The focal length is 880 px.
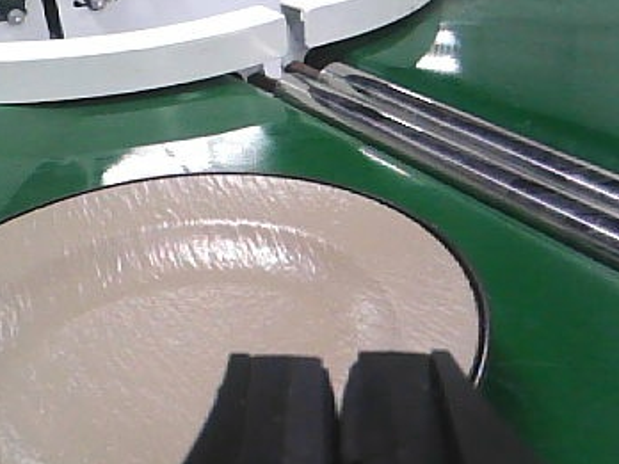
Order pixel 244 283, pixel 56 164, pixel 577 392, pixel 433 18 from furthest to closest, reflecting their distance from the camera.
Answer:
pixel 433 18 > pixel 56 164 > pixel 244 283 > pixel 577 392

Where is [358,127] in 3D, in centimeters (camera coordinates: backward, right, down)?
(-56.6, 3.2, -6.8)

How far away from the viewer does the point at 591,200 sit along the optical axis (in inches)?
18.32

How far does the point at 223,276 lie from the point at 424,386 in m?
0.275

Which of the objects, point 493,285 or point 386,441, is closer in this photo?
point 386,441

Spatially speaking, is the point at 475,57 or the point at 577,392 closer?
the point at 577,392

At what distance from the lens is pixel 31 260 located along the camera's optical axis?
1.200ft

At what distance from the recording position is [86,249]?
37.6 cm

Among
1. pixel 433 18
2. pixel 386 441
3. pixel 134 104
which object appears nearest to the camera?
pixel 386 441

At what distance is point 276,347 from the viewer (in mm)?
340

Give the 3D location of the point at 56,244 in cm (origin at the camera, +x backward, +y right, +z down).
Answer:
(-37.3, -10.6, 0.5)

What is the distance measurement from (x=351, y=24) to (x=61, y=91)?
0.229 metres

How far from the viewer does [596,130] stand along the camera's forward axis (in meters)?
0.543

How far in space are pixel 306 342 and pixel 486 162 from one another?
217 millimetres

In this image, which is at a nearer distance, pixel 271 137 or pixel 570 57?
pixel 271 137

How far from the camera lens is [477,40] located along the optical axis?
2.308ft

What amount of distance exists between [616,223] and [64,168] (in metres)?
0.315

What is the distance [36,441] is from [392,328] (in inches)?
5.10

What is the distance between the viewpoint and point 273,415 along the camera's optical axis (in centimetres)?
10.0

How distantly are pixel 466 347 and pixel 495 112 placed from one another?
1.019 ft

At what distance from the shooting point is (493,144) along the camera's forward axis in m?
0.533

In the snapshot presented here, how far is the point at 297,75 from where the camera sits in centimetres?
64.8

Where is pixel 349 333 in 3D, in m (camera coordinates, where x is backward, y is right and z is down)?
(-0.341, 0.016, 0.039)
